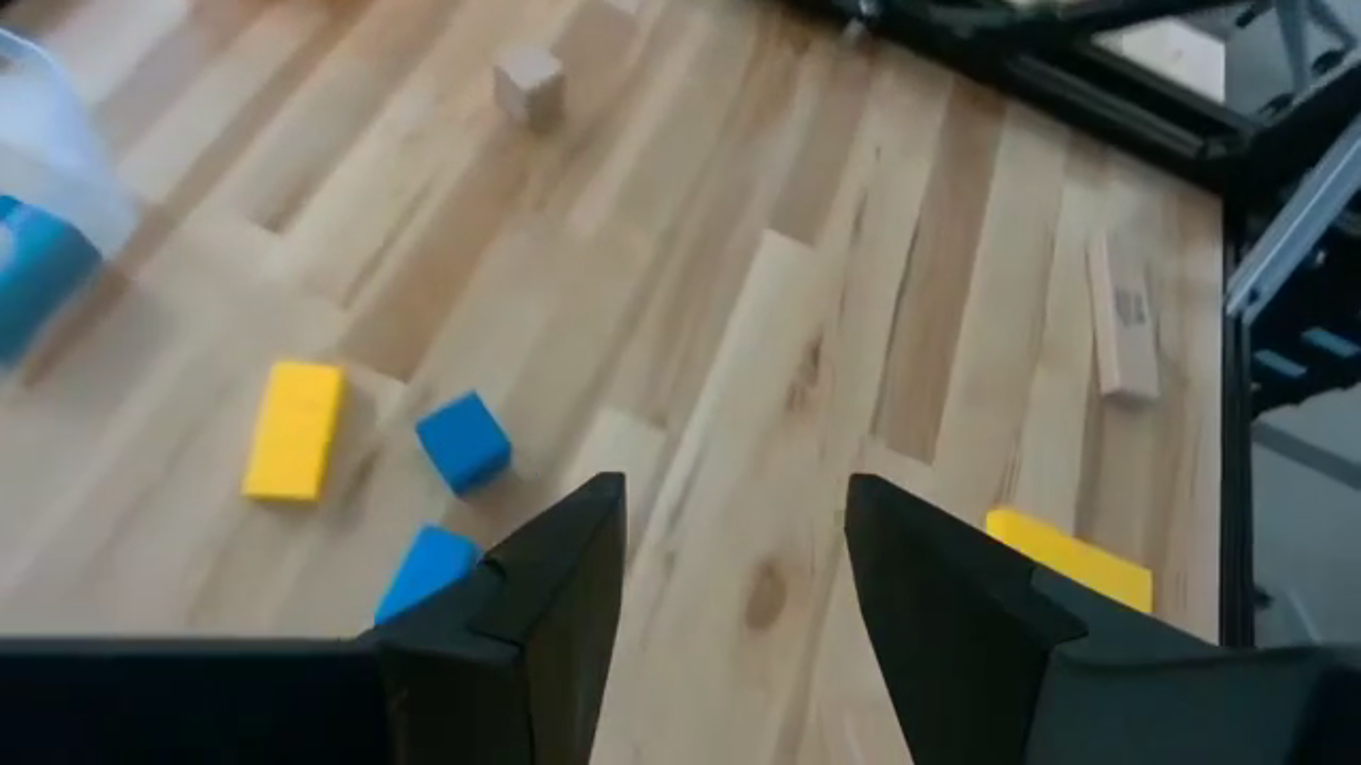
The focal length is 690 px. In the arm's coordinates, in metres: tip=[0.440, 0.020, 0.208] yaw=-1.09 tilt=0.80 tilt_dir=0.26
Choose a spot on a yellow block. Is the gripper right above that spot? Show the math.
Yellow block: at (296, 428)
Where the gripper would land: (605, 631)
Error right in the picture ≈ -0.138 m
Error up in the picture ≈ 0.079 m
Picture right, in the arm's axes = (cos(yaw), sin(yaw)) = (cos(-1.09), sin(-1.09)) = (0.462, -0.887)
Picture up, in the arm's axes = (-sin(yaw), cos(yaw)) = (0.887, 0.462)
Move = error right × picture right + error up × picture up = -0.138 × (0.462, -0.887) + 0.079 × (0.887, 0.462) = (0.006, 0.159) m
Target = tip + move = (0.440, 0.020) + (0.006, 0.159) = (0.446, 0.179) m
Distance to move = √(0.006² + 0.159²) = 0.159 m
Lined up (within 0.02 m)? 0.159 ≥ 0.02, so no
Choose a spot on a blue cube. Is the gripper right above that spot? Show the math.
Blue cube: at (462, 443)
Where the gripper would land: (605, 631)
Error right in the picture ≈ -0.067 m
Error up in the picture ≈ 0.072 m
Picture right, in the arm's axes = (cos(yaw), sin(yaw)) = (cos(-1.09), sin(-1.09)) = (0.462, -0.887)
Picture up, in the arm's axes = (-sin(yaw), cos(yaw)) = (0.887, 0.462)
Move = error right × picture right + error up × picture up = -0.067 × (0.462, -0.887) + 0.072 × (0.887, 0.462) = (0.033, 0.093) m
Target = tip + move = (0.440, 0.020) + (0.033, 0.093) = (0.473, 0.113) m
Distance to move = √(0.033² + 0.093²) = 0.099 m
Lined up (within 0.02 m)? 0.099 ≥ 0.02, so no
